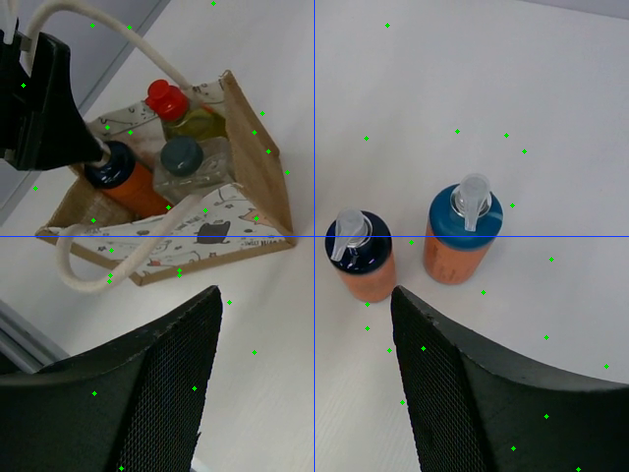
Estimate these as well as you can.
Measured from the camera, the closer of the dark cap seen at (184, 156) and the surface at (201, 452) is the dark cap seen at (184, 156).
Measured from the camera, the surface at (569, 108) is 17.9 inches away.
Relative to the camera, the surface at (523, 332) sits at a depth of 15.2 inches.
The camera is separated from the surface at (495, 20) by 20.6 inches.
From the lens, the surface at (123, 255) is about 16.9 inches away.
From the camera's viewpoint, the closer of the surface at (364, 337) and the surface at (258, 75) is the surface at (364, 337).
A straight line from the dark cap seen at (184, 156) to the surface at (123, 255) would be 6.7 inches long.
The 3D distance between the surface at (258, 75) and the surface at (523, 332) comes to 19.4 inches.
